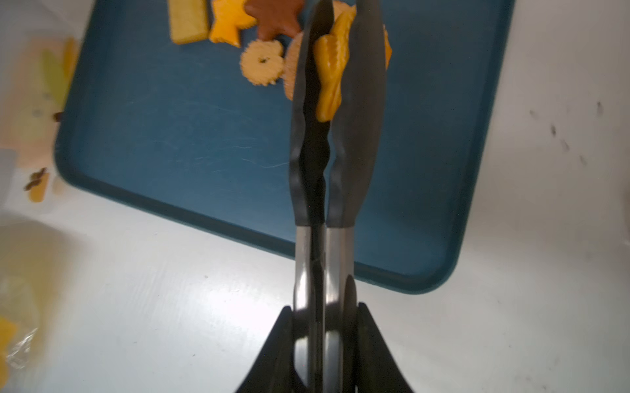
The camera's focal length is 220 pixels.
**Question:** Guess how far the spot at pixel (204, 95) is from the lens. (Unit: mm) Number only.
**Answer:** 209

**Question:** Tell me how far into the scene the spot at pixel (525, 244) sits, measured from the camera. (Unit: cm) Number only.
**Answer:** 17.7

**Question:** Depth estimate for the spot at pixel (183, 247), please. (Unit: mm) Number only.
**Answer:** 207

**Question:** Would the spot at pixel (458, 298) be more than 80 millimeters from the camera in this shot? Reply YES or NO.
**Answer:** YES

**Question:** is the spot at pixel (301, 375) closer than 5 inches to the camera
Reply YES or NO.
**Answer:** YES

